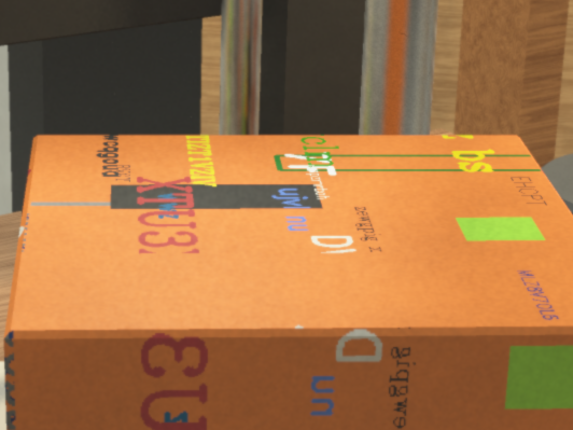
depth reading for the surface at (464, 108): 250.7 cm.
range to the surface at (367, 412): 21.2 cm.
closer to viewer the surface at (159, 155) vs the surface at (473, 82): The surface at (159, 155).
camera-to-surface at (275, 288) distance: 21.8 cm.
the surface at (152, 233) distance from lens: 23.4 cm.
